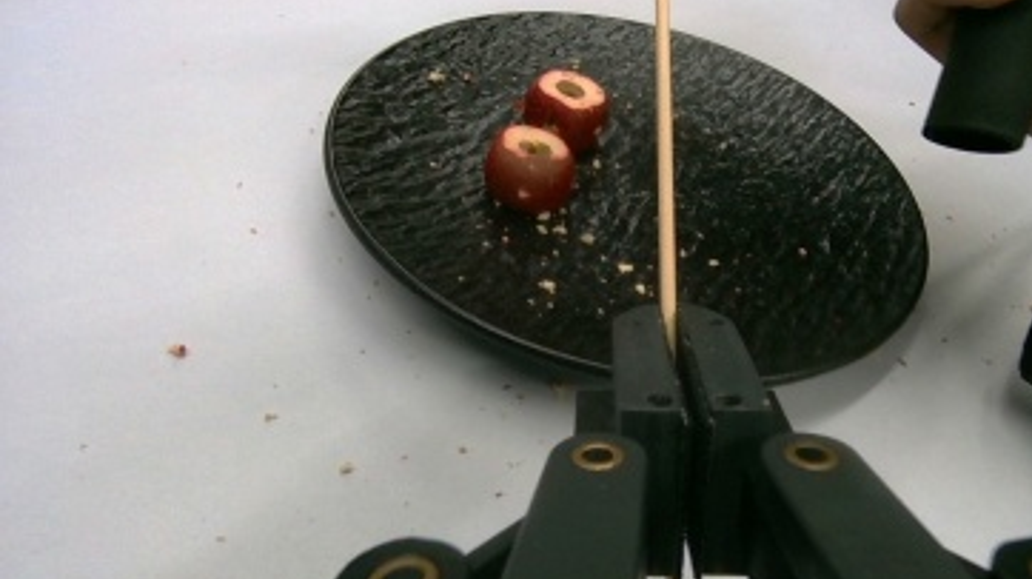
What would you say the width of the cored red fruit at pixel (531,161) is?
2.8 cm
Distance between the black plate at pixel (802,241) and the cored red fruit at pixel (531,161) please
1. 9.9 cm
2. 2.3 cm
3. 4.8 cm
1. 9.9 cm
